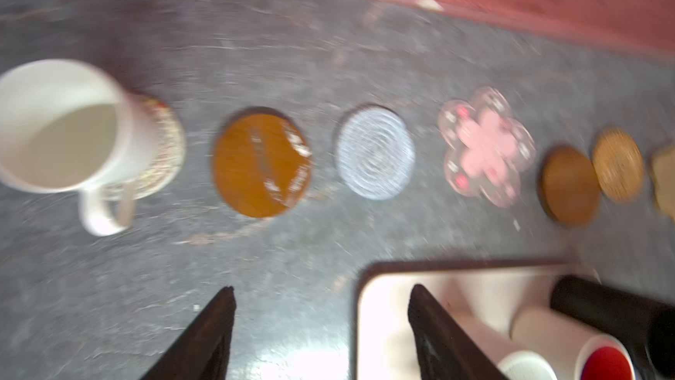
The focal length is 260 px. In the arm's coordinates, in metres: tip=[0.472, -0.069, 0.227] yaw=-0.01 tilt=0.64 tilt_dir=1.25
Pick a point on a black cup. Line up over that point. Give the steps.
Black cup: at (604, 301)
Where the gripper would land: (280, 224)
Error right in the image ≈ 0.393 m
Error up in the image ≈ -0.091 m
Image right, in the arm's axes = (cos(yaw), sin(yaw)) = (cos(-0.01), sin(-0.01)) = (1.000, -0.010)
Image up, in the arm's axes = (-sin(yaw), cos(yaw)) = (0.010, 1.000)
Move = error right * image right + error up * image up = 0.393 * (1.000, -0.010) + (-0.091) * (0.010, 1.000) = (0.392, -0.095) m
New position = tip + move = (0.472, -0.069) + (0.392, -0.095) = (0.864, -0.164) m
Length of the move = sqrt(0.392^2 + (-0.095)^2) = 0.403 m
Lined up before moving (within 0.02 m)? 0.403 >= 0.02, so no
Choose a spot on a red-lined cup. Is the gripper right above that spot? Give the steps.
Red-lined cup: at (542, 331)
Where the gripper would land: (280, 224)
Error right in the image ≈ 0.318 m
Error up in the image ≈ -0.126 m
Image right, in the arm's axes = (cos(yaw), sin(yaw)) = (cos(-0.01), sin(-0.01)) = (1.000, -0.010)
Image up, in the arm's axes = (-sin(yaw), cos(yaw)) = (0.010, 1.000)
Move = error right * image right + error up * image up = 0.318 * (1.000, -0.010) + (-0.126) * (0.010, 1.000) = (0.317, -0.129) m
New position = tip + move = (0.472, -0.069) + (0.317, -0.129) = (0.789, -0.198) m
Length of the move = sqrt(0.317^2 + (-0.129)^2) = 0.342 m
Lined up (within 0.02 m)? 0.342 >= 0.02, so no
